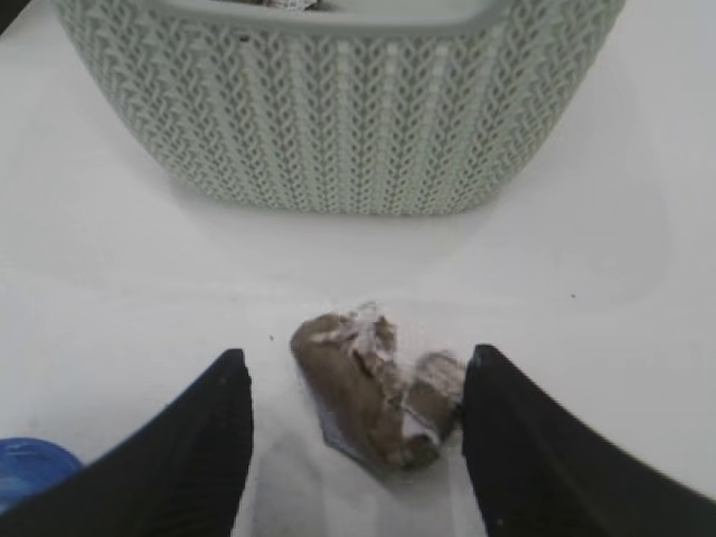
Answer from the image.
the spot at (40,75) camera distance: 9 inches
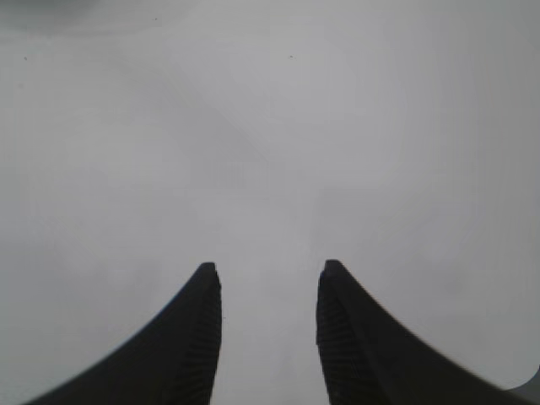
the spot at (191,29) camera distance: 12 inches
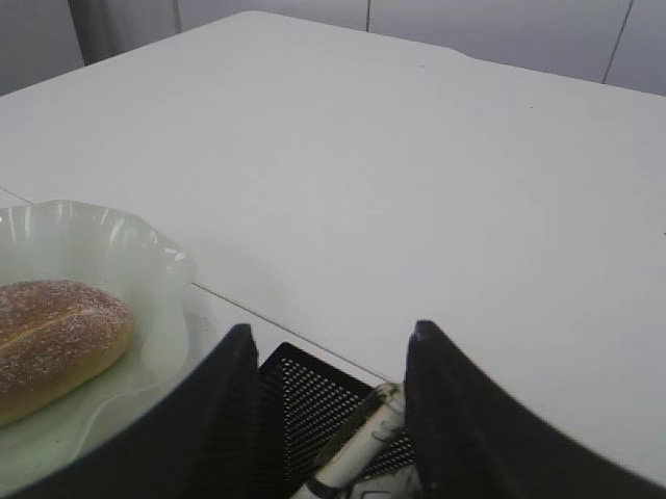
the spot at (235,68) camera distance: 29 inches
